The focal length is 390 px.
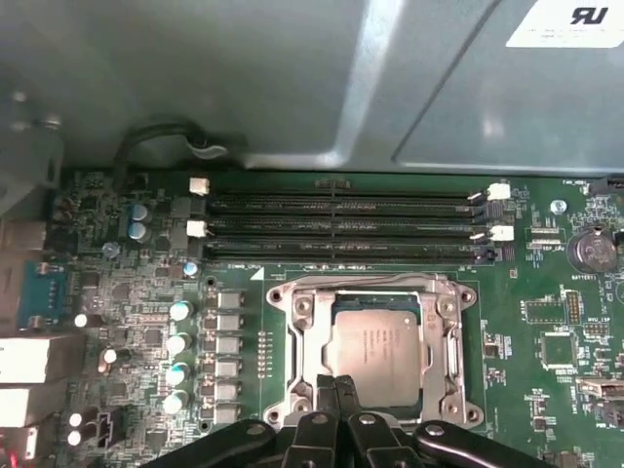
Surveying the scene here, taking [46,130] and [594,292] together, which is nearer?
[46,130]

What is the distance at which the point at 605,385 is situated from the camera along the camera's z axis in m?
0.17

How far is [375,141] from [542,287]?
0.11 m

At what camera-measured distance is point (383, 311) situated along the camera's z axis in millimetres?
181

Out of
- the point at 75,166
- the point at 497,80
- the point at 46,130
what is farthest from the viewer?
the point at 75,166

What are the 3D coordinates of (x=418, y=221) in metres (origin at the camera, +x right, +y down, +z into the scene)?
(0.053, -0.009, 0.194)

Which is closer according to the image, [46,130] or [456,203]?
[46,130]

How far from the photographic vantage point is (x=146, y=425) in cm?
17.7

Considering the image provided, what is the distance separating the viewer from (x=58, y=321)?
182mm

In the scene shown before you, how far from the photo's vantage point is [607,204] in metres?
0.20

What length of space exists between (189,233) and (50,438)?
0.361 ft

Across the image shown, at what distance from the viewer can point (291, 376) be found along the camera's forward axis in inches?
6.97

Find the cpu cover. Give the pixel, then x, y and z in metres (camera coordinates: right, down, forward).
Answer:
(292, 342), at (-0.009, 0.049, 0.181)

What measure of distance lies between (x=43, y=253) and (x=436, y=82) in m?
0.19

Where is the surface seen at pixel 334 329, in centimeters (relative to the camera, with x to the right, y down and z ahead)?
(1.0, 4.2, 18.0)

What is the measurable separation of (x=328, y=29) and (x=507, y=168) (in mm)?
134

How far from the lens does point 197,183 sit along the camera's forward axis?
177 mm

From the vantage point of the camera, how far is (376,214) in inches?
7.65
